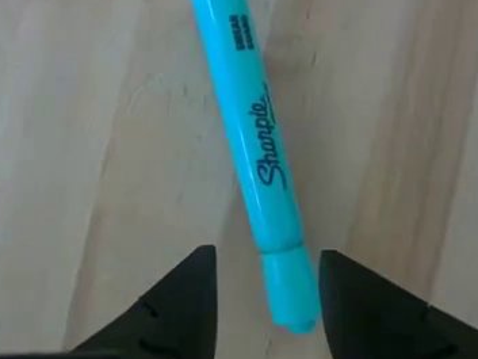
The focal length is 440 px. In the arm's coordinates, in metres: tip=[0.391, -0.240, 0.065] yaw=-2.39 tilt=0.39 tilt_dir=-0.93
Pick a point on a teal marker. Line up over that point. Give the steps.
Teal marker: at (256, 146)
Going straight down, the gripper lands at: (261, 255)
Offset right in the picture ≈ -0.002 m
Offset up in the picture ≈ 0.033 m
Picture right, in the arm's axes = (cos(yaw), sin(yaw)) = (cos(-2.39), sin(-2.39)) = (-0.731, -0.683)
Picture up, in the arm's axes = (-sin(yaw), cos(yaw)) = (0.683, -0.731)
Move = offset right × picture right + offset up × picture up = -0.002 × (-0.731, -0.683) + 0.033 × (0.683, -0.731) = (0.024, -0.023) m
New position = tip + move = (0.391, -0.240) + (0.024, -0.023) = (0.415, -0.263) m
Distance to move = √(0.024² + (-0.023)²) = 0.033 m
Lined up before moving (within 0.02 m)? 0.033 ≥ 0.02, so no
